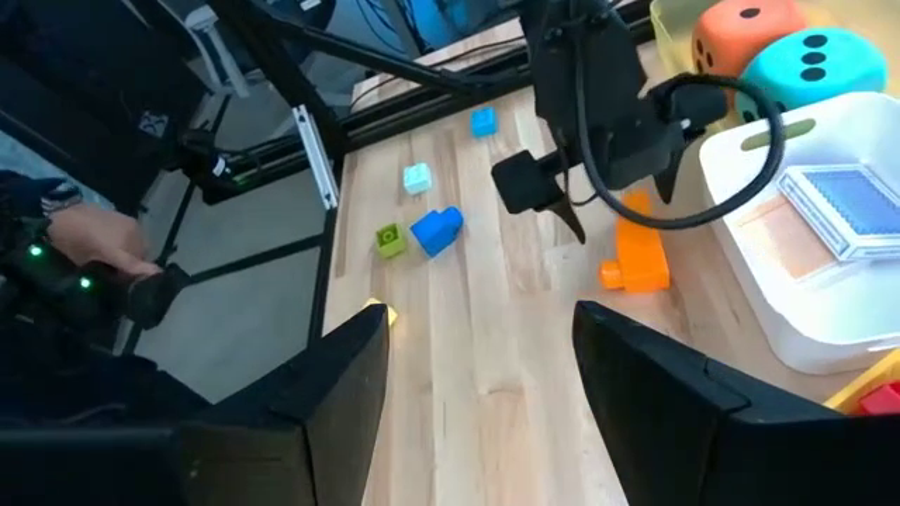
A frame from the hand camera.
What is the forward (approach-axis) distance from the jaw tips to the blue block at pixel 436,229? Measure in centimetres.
40
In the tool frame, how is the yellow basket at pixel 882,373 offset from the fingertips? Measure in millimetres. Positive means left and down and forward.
[-257, 113, 140]
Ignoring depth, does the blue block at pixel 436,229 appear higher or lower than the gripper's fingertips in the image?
Higher
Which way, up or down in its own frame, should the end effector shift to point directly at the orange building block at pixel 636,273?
down
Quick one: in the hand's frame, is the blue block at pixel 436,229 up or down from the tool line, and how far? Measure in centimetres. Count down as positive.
11
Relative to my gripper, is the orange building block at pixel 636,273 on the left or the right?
right
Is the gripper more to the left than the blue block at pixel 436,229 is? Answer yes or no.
No
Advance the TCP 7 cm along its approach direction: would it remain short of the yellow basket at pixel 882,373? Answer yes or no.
Yes
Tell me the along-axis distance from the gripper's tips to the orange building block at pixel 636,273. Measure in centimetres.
27
